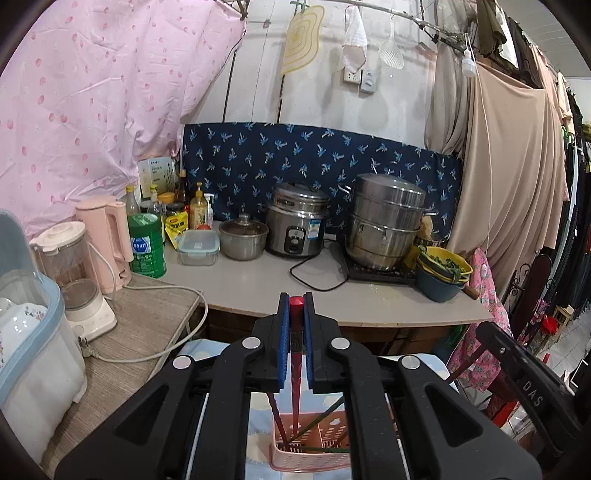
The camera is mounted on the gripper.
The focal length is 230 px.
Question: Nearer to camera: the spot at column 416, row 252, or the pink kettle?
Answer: The nearer one is the pink kettle.

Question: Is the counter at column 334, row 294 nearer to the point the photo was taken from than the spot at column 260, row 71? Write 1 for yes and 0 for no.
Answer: 1

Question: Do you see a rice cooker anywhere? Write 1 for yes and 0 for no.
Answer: 1

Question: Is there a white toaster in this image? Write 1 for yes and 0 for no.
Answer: 0

